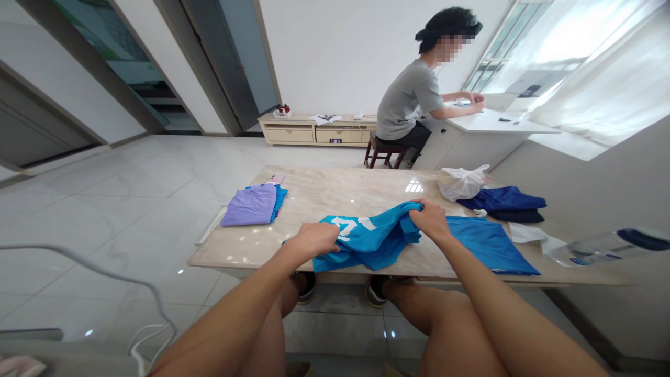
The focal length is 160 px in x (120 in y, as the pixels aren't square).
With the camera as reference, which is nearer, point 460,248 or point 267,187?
point 460,248

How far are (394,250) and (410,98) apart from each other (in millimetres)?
1144

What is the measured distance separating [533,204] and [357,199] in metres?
0.722

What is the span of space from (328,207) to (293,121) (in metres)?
1.722

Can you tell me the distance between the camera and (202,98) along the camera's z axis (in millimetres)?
2112

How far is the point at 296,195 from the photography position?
30.22 inches

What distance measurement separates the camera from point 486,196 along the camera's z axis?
2.289ft

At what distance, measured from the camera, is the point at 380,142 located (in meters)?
1.416

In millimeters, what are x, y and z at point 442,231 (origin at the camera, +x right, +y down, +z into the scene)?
(231, 118, 342)

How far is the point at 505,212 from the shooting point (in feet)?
2.168

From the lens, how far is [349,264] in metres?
0.502

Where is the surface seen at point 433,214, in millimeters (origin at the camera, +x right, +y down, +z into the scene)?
(234, 77, 376)

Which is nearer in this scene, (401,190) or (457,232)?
(457,232)

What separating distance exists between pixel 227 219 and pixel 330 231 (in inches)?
19.81

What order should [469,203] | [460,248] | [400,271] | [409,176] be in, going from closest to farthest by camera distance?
1. [460,248]
2. [400,271]
3. [469,203]
4. [409,176]

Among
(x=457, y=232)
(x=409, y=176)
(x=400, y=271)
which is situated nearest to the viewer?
(x=400, y=271)

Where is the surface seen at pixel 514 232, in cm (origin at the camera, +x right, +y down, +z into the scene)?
(67.8, 21.5, 60.5)

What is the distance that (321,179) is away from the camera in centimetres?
88.4

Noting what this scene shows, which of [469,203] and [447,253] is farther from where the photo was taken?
[469,203]

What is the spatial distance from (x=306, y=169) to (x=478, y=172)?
0.827m

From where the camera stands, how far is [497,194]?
2.321 ft

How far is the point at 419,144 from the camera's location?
4.374ft

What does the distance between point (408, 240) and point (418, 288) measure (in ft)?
0.528
